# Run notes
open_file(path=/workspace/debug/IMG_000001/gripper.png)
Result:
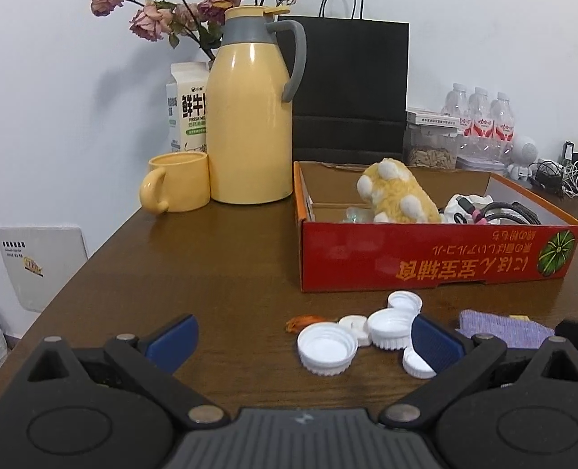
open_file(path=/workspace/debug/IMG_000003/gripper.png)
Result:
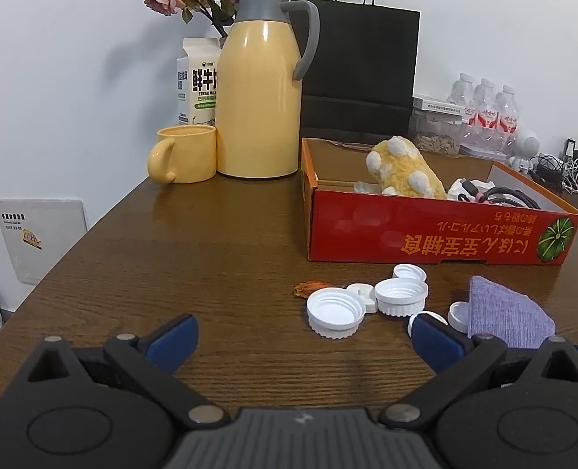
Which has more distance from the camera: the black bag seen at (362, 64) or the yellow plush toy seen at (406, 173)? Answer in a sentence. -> For the yellow plush toy seen at (406, 173) versus the black bag seen at (362, 64), the deeper object is the black bag.
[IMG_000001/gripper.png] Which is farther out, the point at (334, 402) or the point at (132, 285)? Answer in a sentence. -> Of the pair the point at (334, 402) and the point at (132, 285), the one farther out is the point at (132, 285).
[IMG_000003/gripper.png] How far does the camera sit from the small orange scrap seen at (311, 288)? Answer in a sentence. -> From the lens, the small orange scrap seen at (311, 288) is about 25.9 cm away.
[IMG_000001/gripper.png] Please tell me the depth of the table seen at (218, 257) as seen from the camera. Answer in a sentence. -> The camera is separated from the table seen at (218, 257) by 37.1 cm.
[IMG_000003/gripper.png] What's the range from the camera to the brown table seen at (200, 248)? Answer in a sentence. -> The estimated depth of the brown table seen at (200, 248) from the camera is 32.9 cm.
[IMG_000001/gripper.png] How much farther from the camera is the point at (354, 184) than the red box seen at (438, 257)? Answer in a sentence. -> The extra depth of the point at (354, 184) over the red box seen at (438, 257) is 20.6 cm.
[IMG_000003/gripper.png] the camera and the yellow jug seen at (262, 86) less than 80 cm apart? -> yes
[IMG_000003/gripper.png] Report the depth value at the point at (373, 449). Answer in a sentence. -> Along the camera's viewing axis, the point at (373, 449) is 4.9 cm out.
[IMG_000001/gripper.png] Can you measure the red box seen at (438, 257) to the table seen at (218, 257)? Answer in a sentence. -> The Euclidean distance from the red box seen at (438, 257) to the table seen at (218, 257) measures 23.3 cm.
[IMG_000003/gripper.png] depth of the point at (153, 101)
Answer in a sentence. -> From the lens, the point at (153, 101) is about 71.2 cm away.
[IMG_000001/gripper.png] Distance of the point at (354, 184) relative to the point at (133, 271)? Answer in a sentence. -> As the crow flies, the point at (133, 271) to the point at (354, 184) is 32.9 cm.
